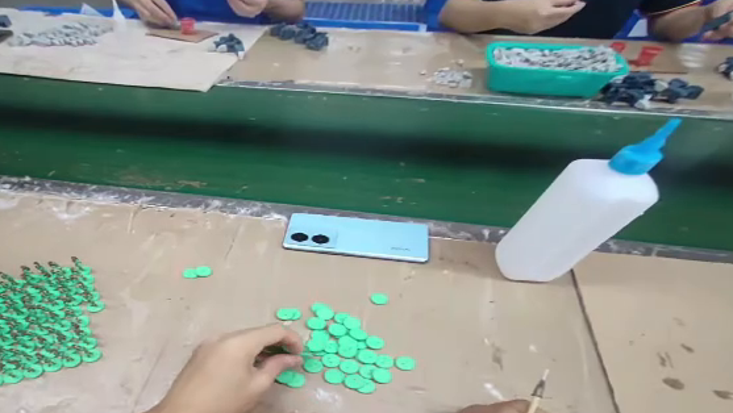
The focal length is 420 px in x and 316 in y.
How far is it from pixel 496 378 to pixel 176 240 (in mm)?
377

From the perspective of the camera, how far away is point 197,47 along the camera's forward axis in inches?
38.26

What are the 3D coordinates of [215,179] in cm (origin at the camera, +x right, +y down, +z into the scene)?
(-20.4, -5.4, 57.4)

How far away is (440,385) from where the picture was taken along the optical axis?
0.360 m

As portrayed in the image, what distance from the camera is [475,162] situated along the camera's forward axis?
0.703 metres

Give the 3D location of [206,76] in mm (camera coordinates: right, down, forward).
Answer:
(-302, -316, 845)

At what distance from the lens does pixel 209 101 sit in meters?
0.762

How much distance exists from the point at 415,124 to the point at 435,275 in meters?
0.387

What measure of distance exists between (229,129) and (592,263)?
544 millimetres

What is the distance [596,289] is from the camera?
0.499 metres

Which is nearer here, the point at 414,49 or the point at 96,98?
the point at 96,98

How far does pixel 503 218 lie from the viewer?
587 mm

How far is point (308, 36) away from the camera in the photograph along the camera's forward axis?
1042 millimetres

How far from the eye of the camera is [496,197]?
0.628 m

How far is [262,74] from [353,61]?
194 mm

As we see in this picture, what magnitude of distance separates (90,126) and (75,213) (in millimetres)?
252

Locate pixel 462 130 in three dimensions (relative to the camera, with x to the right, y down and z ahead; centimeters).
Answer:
(13.5, -14.2, 77.2)

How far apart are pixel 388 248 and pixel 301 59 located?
66.5 centimetres

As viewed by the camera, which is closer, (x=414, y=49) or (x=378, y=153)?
(x=378, y=153)

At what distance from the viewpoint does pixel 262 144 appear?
0.666 m
